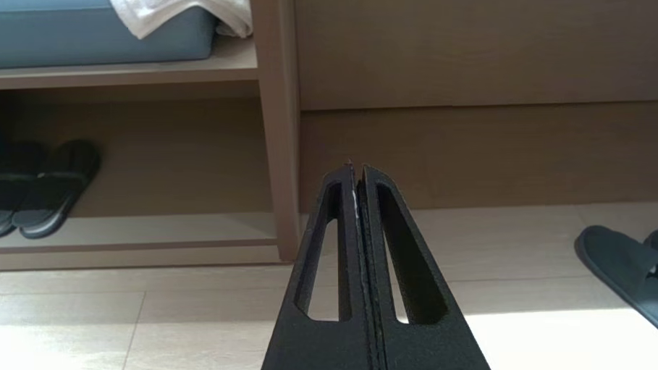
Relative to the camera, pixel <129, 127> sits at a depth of 45 inches.
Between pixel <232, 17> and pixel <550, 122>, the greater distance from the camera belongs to pixel <550, 122>.
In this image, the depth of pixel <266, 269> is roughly 36 inches.
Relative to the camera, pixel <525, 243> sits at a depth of 38 inches.
